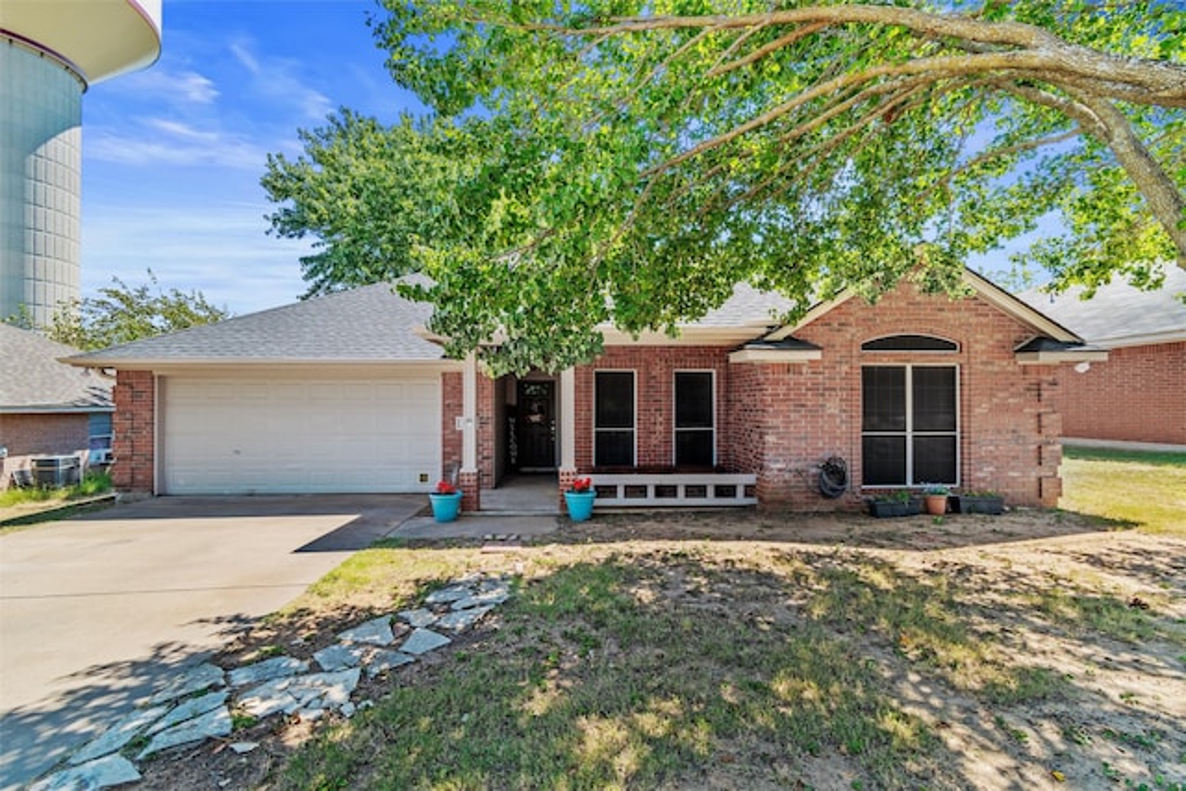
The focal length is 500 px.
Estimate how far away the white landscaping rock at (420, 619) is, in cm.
479.3
